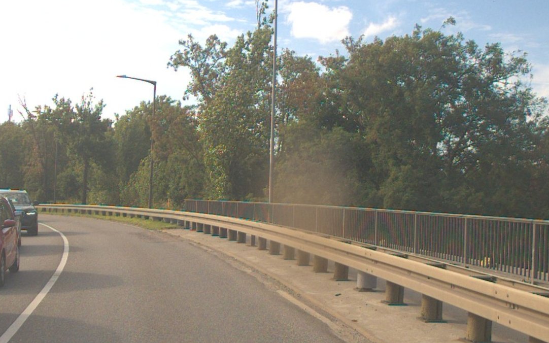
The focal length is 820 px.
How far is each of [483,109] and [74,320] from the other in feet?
82.0

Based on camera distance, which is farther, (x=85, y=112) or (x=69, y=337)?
(x=85, y=112)

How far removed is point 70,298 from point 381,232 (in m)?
10.0

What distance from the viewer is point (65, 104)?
58.2 meters

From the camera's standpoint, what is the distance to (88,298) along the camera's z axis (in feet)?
38.4

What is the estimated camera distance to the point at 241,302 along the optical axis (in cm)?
1119

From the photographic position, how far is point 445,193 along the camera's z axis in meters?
29.9

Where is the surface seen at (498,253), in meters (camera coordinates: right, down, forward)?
(3.74, 1.31, 14.02)

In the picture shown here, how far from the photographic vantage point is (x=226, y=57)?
147 ft

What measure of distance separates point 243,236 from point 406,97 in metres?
11.8

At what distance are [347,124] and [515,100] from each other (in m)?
8.47

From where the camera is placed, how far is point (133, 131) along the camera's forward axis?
6986 cm

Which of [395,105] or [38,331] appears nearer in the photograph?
[38,331]

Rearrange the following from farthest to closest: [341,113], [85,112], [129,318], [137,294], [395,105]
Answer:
1. [85,112]
2. [341,113]
3. [395,105]
4. [137,294]
5. [129,318]

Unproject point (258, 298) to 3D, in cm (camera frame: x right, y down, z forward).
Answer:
(-23, 172, 1170)

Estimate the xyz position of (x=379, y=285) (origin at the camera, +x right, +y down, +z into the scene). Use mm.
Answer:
(1542, 1604, 12155)

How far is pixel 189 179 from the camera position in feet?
153

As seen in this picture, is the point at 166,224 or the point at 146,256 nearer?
the point at 146,256

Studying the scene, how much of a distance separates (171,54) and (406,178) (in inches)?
716

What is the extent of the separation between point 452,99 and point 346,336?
25.1 m

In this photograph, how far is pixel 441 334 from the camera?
8.31 m

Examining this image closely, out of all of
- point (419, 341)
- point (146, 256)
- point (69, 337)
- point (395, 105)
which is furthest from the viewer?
point (395, 105)

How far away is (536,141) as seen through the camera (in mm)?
32677
